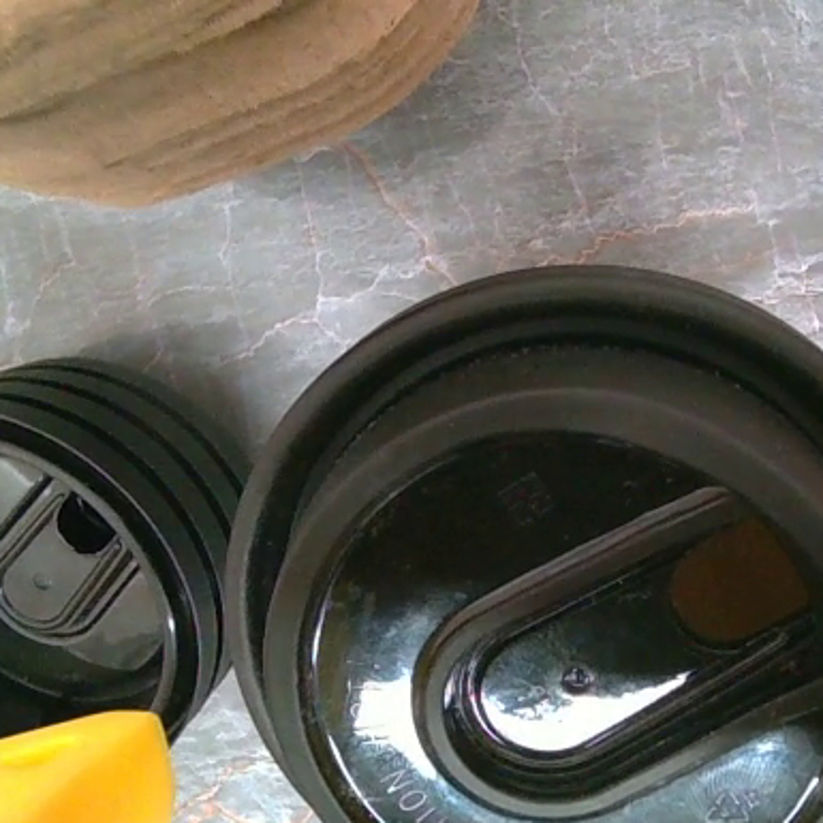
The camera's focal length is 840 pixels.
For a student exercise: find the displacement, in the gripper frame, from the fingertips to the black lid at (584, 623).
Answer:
0.6 centimetres to the right; 1.3 centimetres up; 0.7 centimetres forward
